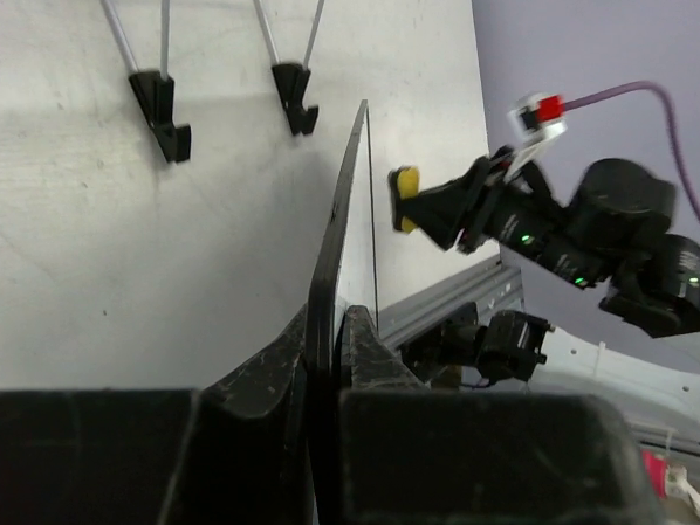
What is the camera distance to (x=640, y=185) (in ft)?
1.155

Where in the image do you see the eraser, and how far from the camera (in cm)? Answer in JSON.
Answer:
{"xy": [407, 180], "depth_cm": 49.1}

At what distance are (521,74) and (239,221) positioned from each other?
1.996 ft

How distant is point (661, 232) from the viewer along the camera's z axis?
35.6 cm

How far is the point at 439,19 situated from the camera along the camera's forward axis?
68.1 cm

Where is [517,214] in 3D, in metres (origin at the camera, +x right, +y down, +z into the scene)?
(0.154, -0.044, 0.421)

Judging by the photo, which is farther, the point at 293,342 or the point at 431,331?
the point at 431,331

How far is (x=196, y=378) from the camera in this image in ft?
1.292

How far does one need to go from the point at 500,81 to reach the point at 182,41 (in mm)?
606

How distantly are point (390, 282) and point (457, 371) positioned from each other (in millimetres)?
224

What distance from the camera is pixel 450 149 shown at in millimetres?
704

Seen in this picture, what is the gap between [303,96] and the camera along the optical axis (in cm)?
48.5

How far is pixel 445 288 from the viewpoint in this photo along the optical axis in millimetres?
698

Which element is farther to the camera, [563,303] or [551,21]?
[563,303]

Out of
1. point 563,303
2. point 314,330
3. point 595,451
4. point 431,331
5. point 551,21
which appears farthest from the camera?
point 563,303

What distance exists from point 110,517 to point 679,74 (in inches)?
32.97

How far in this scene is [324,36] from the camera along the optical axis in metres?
0.507

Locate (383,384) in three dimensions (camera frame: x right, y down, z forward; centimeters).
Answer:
(0.6, 2.2, 8.4)

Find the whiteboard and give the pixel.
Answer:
(358, 213)
